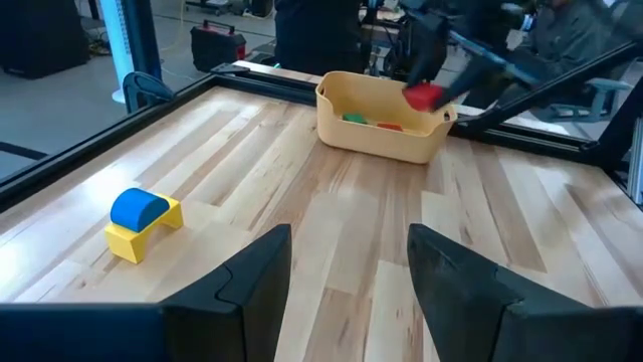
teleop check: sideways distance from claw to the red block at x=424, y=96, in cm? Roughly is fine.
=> 10 cm right
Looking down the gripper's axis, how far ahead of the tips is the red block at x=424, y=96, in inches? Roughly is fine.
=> ~11 in
